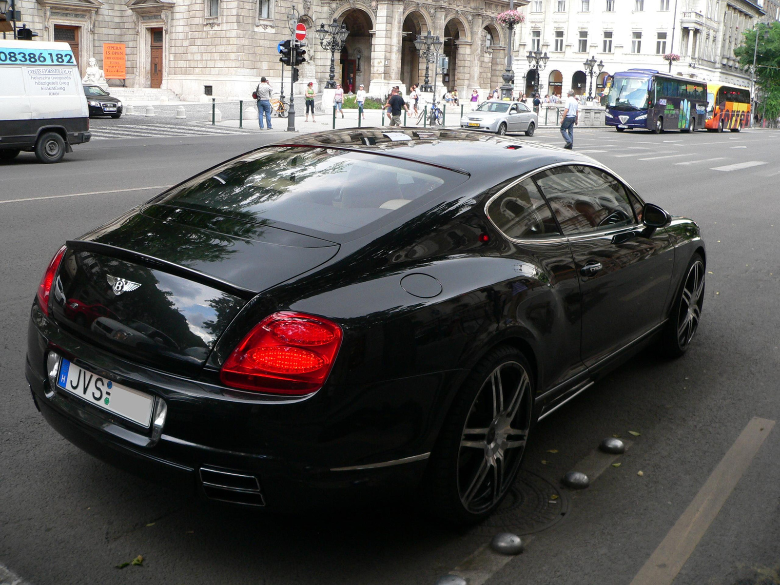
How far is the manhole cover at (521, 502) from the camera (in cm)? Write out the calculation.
Opposite edges: (531, 471), (485, 535)
Physical size ≈ 31.2 cm
Apparent size = √((531 - 485)² + (535 - 471)²) = 79 px
Focal length ≈ 830 px
Depth = focal length × physical size / apparent size = 830 × 31.2 / 79 = 327.8 cm
